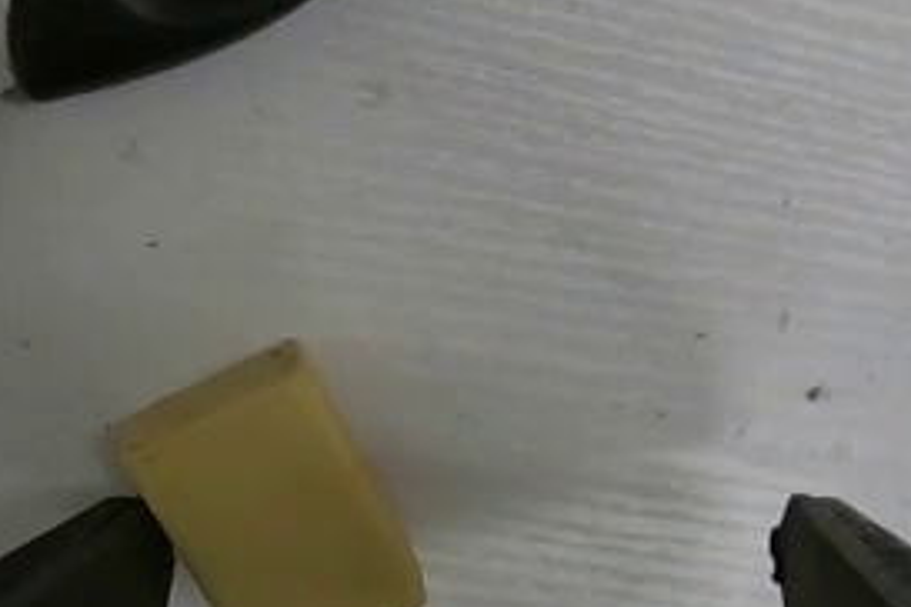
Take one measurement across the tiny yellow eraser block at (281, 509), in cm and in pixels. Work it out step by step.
True span ~ 2.3 cm
Edge pixels: (187, 563), (364, 463)
Span in the image = sqrt((364 - 187)**2 + (563 - 463)**2) = 203 px
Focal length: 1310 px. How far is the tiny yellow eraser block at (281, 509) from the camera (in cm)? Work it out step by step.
Distance = focal length * true span / span in the image = 1310 * 2.3 / 203 = 14.8 cm
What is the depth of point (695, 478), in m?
0.164
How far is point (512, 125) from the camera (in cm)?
14.5
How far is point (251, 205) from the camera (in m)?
0.142
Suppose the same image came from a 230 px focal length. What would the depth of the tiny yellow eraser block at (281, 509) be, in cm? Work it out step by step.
Distance = focal length * true span / span in the image = 230 * 2.3 / 203 = 2.6 cm
